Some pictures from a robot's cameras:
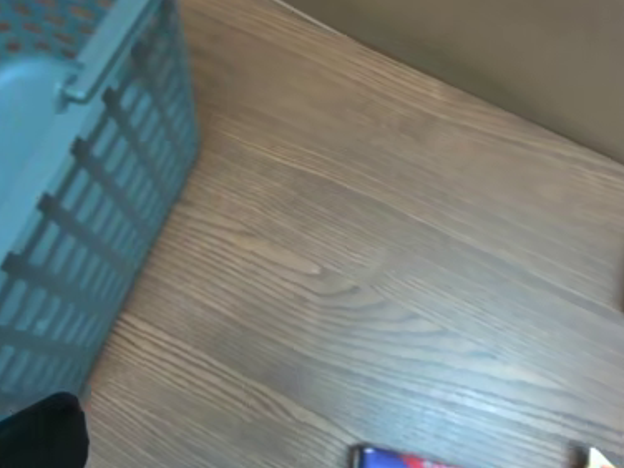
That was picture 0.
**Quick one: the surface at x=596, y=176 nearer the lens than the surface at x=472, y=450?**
no

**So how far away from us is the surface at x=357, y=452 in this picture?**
That's 45.0 cm.

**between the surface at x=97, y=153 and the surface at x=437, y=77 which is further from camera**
The surface at x=437, y=77 is more distant.

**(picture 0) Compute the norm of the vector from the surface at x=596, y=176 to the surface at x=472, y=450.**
Approximately 31.8 cm.

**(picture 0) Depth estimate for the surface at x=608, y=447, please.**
Its depth is about 47.3 cm.

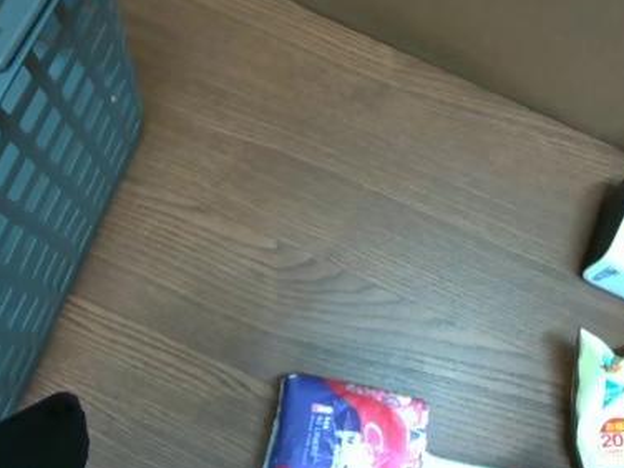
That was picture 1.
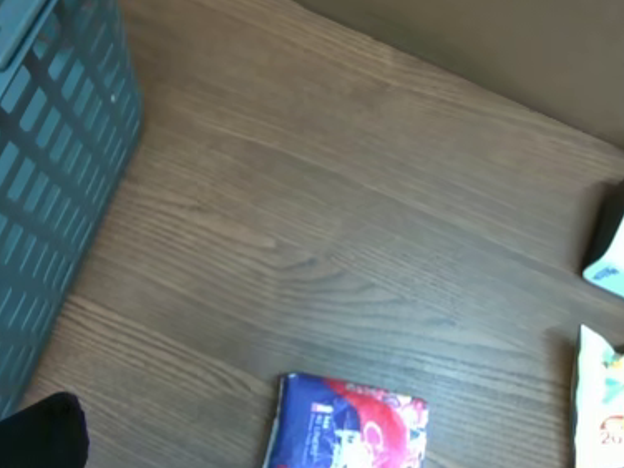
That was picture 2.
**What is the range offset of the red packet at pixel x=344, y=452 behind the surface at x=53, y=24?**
About 10.3 cm.

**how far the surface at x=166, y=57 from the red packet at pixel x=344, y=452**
They're about 42.8 cm apart.

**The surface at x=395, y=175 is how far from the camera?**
I'd estimate 55.2 cm.

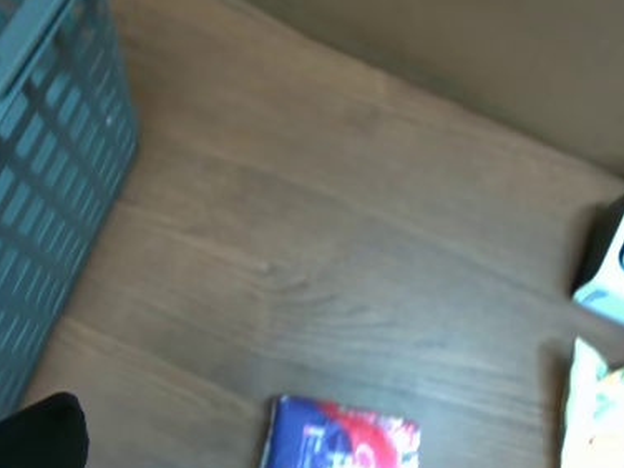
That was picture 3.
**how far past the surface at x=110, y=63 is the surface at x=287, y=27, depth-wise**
Around 21.0 cm deeper.

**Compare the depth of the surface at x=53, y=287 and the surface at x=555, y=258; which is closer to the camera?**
The surface at x=53, y=287 is in front.

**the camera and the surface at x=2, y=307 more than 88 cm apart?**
no

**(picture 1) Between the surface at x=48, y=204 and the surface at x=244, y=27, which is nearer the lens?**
That would be the surface at x=48, y=204.

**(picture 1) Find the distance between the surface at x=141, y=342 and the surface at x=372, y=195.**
It's about 25.8 cm.

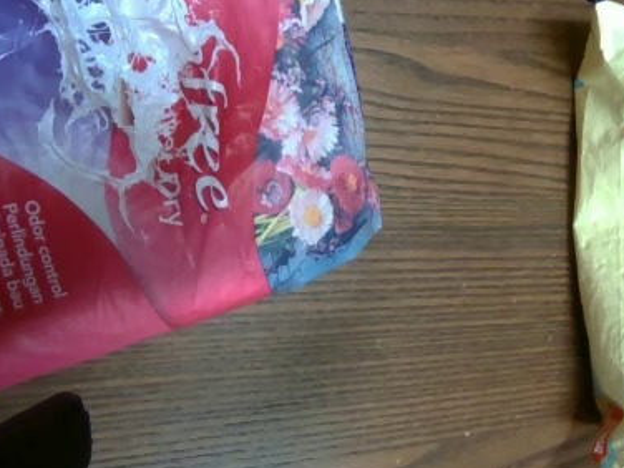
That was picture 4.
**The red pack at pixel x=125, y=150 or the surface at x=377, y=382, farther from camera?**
The surface at x=377, y=382, it's more distant.

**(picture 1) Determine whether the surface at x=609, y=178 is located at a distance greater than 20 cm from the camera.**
yes

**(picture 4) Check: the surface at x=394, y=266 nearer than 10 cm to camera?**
no

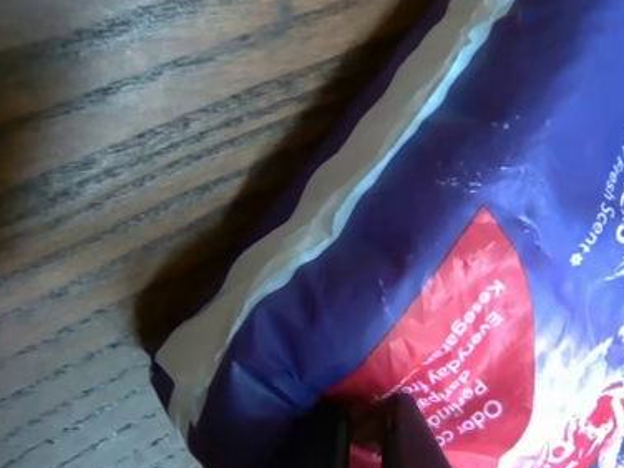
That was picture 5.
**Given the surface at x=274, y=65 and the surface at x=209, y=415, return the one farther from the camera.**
Looks like the surface at x=274, y=65.

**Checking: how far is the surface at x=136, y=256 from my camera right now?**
11.5 cm or so.

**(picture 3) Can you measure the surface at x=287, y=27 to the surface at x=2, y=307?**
Best guess: 41.5 cm.

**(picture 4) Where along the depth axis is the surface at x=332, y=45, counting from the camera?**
Approximately 14.3 cm.

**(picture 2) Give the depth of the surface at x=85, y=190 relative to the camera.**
44.1 cm or so.

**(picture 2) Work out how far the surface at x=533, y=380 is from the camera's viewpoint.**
Its depth is about 49.9 cm.

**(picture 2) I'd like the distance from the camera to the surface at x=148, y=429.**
The depth is 47.9 cm.

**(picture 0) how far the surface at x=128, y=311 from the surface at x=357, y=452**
Straight line: 24.8 cm.

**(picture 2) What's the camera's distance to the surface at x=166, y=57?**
It's roughly 57.9 cm from the lens.

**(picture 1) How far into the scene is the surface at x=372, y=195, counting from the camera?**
Around 54.5 cm.

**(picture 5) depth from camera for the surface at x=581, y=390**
That's 10.8 cm.

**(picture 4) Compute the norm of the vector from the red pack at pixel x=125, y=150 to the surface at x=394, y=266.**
Looks like 11.8 cm.

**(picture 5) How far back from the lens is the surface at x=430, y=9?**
It's about 12.3 cm away.

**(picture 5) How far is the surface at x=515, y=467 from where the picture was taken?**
10.3 cm from the camera.

